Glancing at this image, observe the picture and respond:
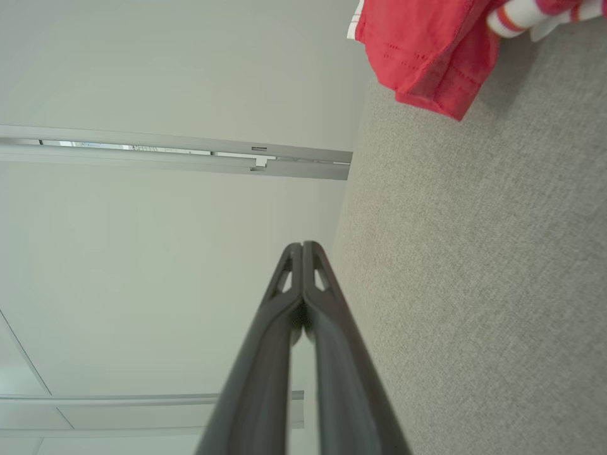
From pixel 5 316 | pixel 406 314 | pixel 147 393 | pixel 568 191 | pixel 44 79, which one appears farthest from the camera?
pixel 147 393

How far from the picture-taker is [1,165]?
24.08 inches

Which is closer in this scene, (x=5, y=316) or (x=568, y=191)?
(x=568, y=191)

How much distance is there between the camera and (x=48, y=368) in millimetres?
959

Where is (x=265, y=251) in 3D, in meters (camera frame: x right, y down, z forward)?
(-0.101, 0.067, 0.849)

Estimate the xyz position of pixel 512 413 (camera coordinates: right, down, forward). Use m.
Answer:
(0.103, 0.092, 0.153)

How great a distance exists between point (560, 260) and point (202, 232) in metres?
0.74

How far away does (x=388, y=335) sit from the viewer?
0.27 meters

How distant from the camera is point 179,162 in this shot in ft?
2.21

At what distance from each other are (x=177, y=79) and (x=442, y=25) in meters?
0.60

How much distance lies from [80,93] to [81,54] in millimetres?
73

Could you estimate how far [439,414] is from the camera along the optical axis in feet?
0.67

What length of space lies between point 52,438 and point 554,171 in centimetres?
175.6

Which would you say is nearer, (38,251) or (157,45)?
(157,45)

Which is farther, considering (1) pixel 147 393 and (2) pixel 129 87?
(1) pixel 147 393

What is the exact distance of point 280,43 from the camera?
1.978 ft

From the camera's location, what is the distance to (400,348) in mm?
254

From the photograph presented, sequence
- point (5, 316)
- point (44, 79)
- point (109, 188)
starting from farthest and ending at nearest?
point (5, 316) → point (109, 188) → point (44, 79)

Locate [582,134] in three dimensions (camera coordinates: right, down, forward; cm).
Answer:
(11.3, -3.7, 12.6)

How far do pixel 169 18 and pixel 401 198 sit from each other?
0.56 metres

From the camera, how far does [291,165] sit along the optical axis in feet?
2.41

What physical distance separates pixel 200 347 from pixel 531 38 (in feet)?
3.55

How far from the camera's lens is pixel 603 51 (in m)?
0.12
